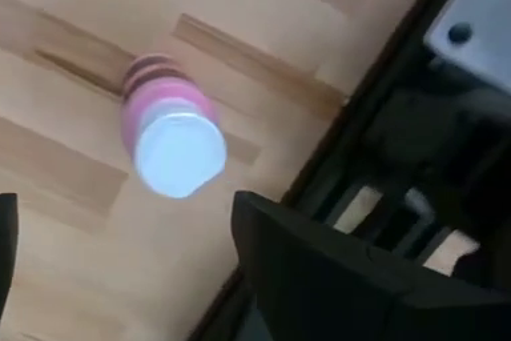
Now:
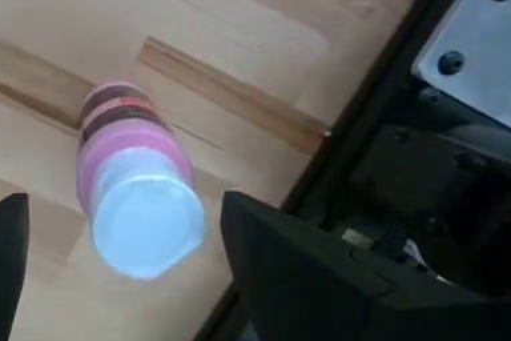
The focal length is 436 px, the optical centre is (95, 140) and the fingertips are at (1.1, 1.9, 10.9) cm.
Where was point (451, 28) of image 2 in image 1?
[460, 2]
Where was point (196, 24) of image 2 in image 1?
[226, 2]
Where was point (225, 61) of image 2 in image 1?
[252, 35]
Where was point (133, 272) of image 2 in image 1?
[168, 190]
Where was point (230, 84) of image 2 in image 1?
[257, 56]
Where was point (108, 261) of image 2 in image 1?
[151, 186]
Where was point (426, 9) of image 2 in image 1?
out of view
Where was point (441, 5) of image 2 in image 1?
out of view
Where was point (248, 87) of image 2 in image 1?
[273, 58]
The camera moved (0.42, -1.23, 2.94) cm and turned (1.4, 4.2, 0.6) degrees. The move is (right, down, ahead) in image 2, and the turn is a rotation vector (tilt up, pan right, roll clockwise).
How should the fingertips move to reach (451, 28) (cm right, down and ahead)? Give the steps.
Same point in image 1: (460, 2)
Lens distortion: small
With the camera's turn undone = (460, 2) rotated by (-1.4, -4.2, -0.6) degrees = (405, 17)
Shift in x = 405 − 451 = -46 px
Pixels from centre = 405 − 95 = 310 px
Depth = (focal length × move right − pixels from centre × move ahead) / shift = (436 × 0.42 − 310 × 2.94) / (-46) = (183.12 − 911.4) / (-46) = -728.28 / (-46) = 15.8 cm
Right of the camera ≈ 13.1 cm
Down from the camera ≈ -4.1 cm
From the fingertips = (right, down, depth) − fingertips = (13.1, -4.1, 15.8) − (1.1, 1.9, 10.9) = (12.0, -6.0, 4.9) cm
Would closing now pinch that exact spot? no
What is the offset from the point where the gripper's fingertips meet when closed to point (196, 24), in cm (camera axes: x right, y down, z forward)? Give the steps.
Same point in image 1: (226, 2)
Lens distortion: small
With the camera's turn undone = (226, 2) rotated by (-1.4, -4.2, -0.6) degrees = (190, 15)
Shift in y = 15 − 24 = -9 px, too small to triangulate
Depth by eye ≈ 18.3 cm
Right of the camera = (x − centre x) × depth / focal length = (196 − 95) × 18.3 / 436 = 4.2 cm
Down from the camera = (y − centre y) × depth / focal length = (24 − 140) × 18.3 / 436 = -4.9 cm
From the fingertips = (right, down, depth) − fingertips = (4.2, -4.9, 18.3) − (1.1, 1.9, 10.9) = (3.1, -6.8, 7.4) cm
Would closing now pinch that exact spot? no
